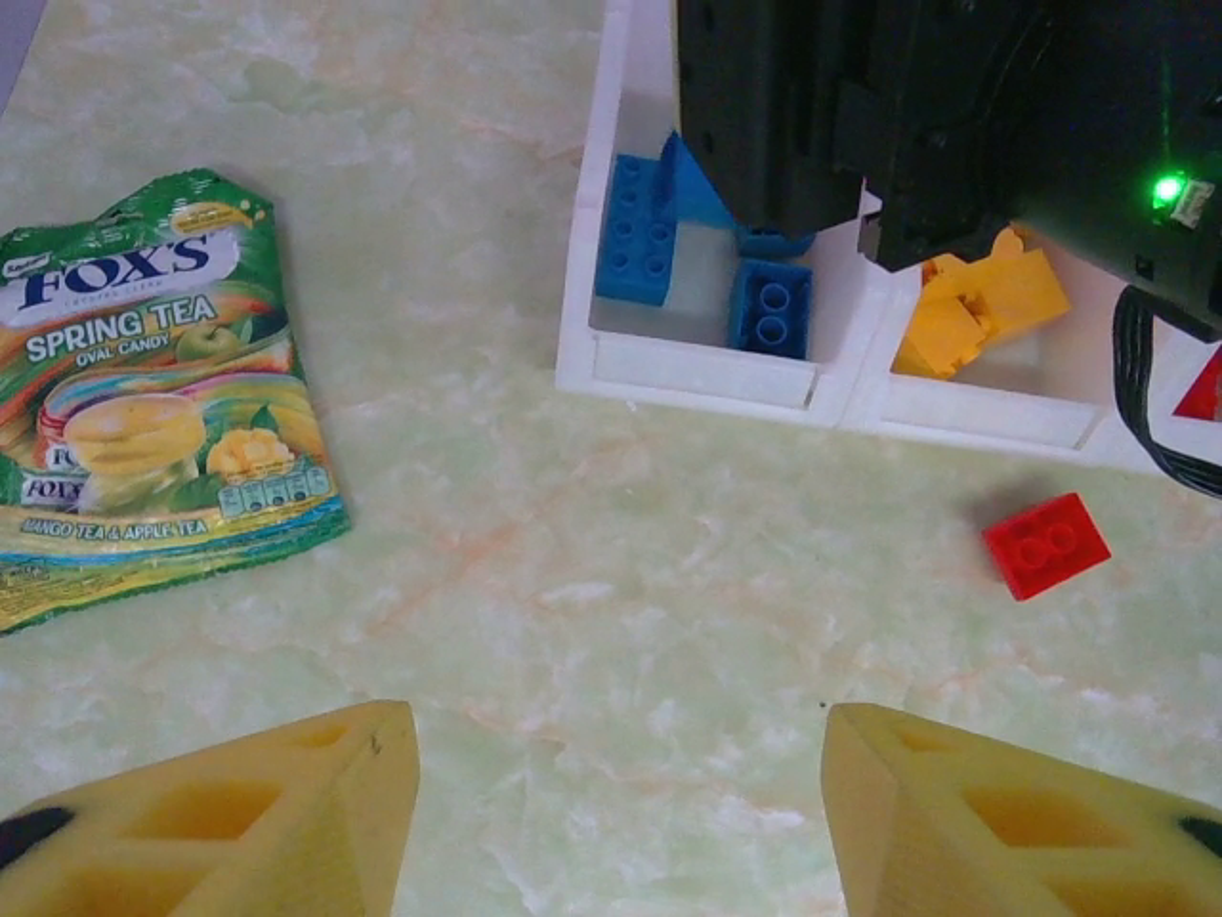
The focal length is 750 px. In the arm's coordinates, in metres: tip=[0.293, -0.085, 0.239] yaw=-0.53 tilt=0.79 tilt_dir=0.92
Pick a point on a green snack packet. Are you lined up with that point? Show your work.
Green snack packet: at (163, 457)
Spot straight below the gripper: (556, 676)
Offset right in the image ≈ -0.157 m
Offset up in the image ≈ 0.080 m
Image right, in the arm's axes = (cos(yaw), sin(yaw)) = (cos(-0.53), sin(-0.53)) = (0.863, -0.506)
Image up, in the arm's axes = (-sin(yaw), cos(yaw)) = (0.506, 0.863)
Move = offset right * image right + offset up * image up = -0.157 * (0.863, -0.506) + 0.080 * (0.506, 0.863) = (-0.095, 0.148) m
New position = tip + move = (0.293, -0.085) + (-0.095, 0.148) = (0.198, 0.063) m
Distance to move = sqrt((-0.095)^2 + 0.148^2) = 0.176 m
Lined up (within 0.02 m)? 0.176 >= 0.02, so no
